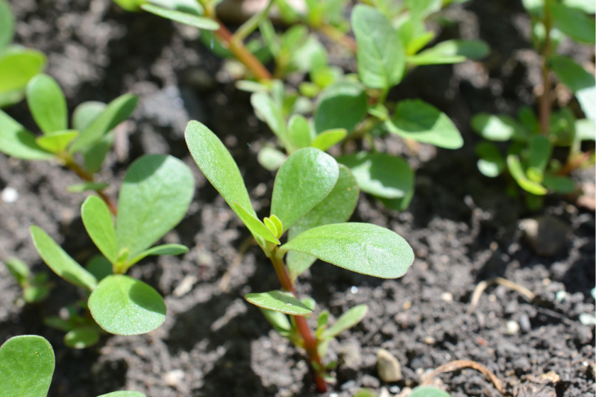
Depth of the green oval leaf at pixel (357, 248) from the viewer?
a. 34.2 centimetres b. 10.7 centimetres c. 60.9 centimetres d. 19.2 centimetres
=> b
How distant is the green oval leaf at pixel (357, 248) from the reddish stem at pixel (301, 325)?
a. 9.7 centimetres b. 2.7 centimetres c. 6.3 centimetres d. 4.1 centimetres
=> b
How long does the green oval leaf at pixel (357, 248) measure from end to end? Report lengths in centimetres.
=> 2.1 centimetres
